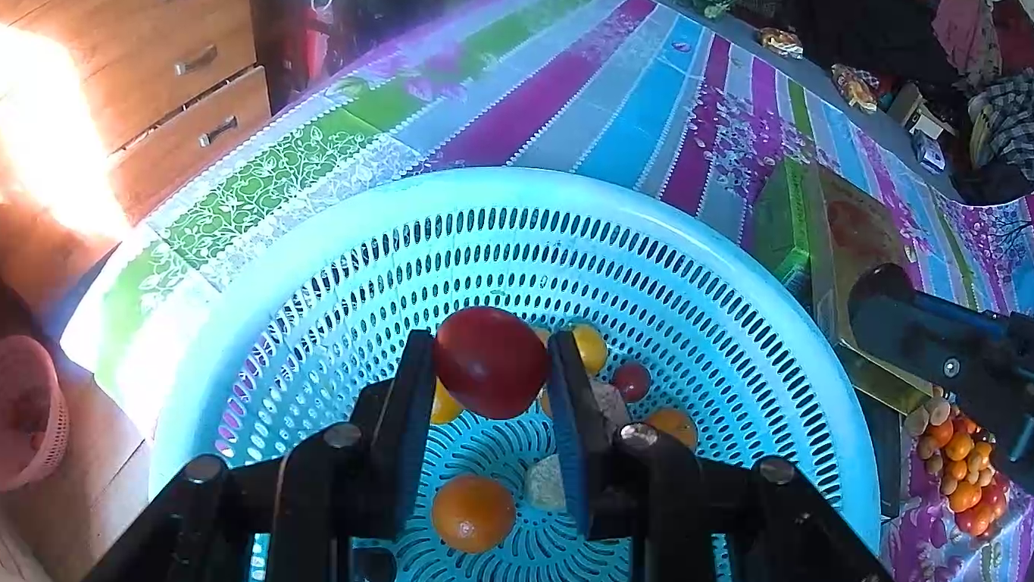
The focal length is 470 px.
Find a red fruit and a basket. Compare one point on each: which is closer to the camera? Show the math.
Red fruit: at (489, 361), depth ~ 10.6 cm
Basket: at (643, 217), depth ~ 28.0 cm
Depths: 10.6 < 28.0
Answer: red fruit
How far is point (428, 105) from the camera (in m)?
0.486
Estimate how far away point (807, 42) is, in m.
1.264
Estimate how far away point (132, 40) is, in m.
0.647
